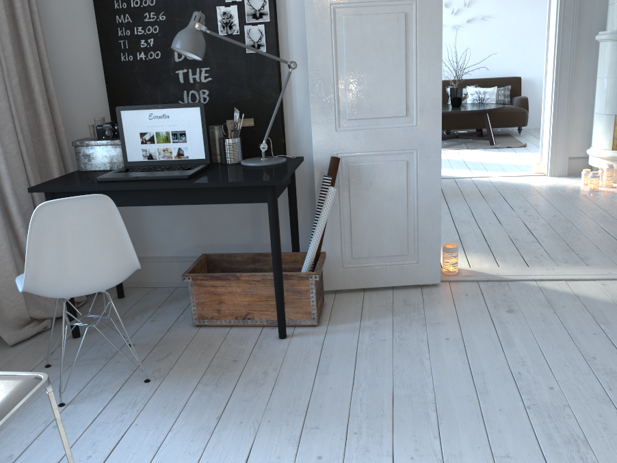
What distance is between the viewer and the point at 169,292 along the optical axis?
138 inches

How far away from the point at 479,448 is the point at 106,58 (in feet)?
8.69

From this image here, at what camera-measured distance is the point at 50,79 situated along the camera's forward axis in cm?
324

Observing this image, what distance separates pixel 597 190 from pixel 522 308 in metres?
2.87

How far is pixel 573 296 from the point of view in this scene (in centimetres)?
311

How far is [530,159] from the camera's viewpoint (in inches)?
280

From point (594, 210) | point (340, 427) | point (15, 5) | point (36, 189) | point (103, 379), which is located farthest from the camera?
point (594, 210)

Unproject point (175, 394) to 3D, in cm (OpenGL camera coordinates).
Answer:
(-53, -65, -239)

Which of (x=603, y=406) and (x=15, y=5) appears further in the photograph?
(x=15, y=5)

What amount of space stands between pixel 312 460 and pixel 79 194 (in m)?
1.62

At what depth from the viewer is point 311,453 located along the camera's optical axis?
6.49 ft

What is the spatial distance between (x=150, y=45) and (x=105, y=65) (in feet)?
0.90

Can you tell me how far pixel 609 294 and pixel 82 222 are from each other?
2.57 meters

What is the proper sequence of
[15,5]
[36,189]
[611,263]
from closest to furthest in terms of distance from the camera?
[36,189] < [15,5] < [611,263]

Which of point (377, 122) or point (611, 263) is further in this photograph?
point (611, 263)

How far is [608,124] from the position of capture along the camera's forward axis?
5.47 meters

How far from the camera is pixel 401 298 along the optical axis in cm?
321

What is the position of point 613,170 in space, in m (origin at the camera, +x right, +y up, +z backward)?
(2.73, 0.55, -5.41)

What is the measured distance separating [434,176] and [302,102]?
80 cm

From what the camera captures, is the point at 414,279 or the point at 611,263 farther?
the point at 611,263

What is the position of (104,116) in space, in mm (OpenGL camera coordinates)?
(-1131, 640, -3409)

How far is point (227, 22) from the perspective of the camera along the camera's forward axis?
3128 millimetres

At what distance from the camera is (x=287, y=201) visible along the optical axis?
3.40 metres
